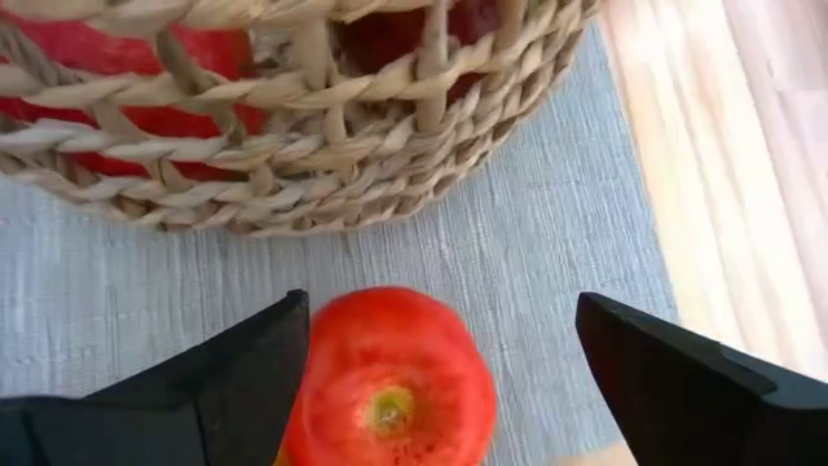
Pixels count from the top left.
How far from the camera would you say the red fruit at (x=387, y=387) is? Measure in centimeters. It's 12.2 centimetres away.
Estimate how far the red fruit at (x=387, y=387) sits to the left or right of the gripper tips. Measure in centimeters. About 1.7 centimetres left.
